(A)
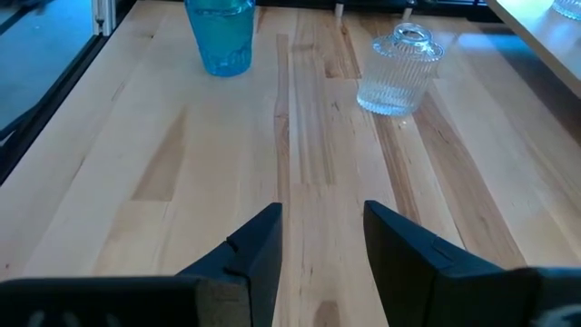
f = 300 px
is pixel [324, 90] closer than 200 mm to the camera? No.
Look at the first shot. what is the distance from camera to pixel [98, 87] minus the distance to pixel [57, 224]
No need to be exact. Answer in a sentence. Along the depth axis, pixel [98, 87] lies beyond pixel [57, 224] by 99 mm.
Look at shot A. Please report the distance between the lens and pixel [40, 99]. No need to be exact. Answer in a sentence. Looking through the camera, pixel [40, 99] is about 292 mm away.
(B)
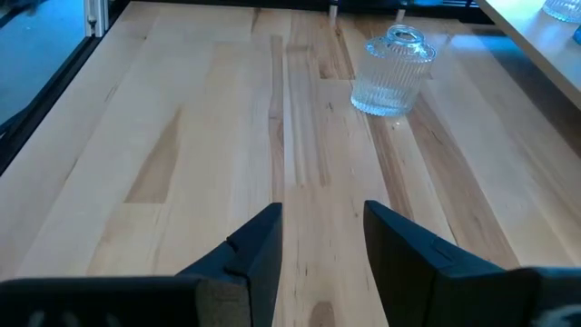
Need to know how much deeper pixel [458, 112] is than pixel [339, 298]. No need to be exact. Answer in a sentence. Taking pixel [339, 298] as the reference, pixel [458, 112] is farther away by 134 mm.
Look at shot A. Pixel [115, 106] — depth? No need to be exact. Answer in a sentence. Pixel [115, 106] lies at roughly 294 mm from the camera.
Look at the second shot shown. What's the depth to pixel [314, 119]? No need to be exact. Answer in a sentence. The scene depth at pixel [314, 119] is 303 mm.
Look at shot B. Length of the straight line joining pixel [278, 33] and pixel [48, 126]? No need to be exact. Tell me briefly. Straight-line distance, pixel [278, 33] to pixel [48, 126]: 290 mm.
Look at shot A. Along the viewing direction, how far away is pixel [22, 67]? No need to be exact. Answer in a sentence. Along the camera's viewing axis, pixel [22, 67] is 324 mm out.
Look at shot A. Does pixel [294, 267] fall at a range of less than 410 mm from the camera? Yes.
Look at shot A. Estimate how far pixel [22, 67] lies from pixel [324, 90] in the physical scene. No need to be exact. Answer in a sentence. The 3D distance between pixel [324, 90] and pixel [22, 67] comes to 338 mm.
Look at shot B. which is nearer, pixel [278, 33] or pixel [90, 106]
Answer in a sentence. Looking at pixel [278, 33] and pixel [90, 106], the camera sits closer to pixel [90, 106].
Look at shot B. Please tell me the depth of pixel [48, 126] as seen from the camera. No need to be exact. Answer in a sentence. The camera sees pixel [48, 126] at a depth of 270 mm.
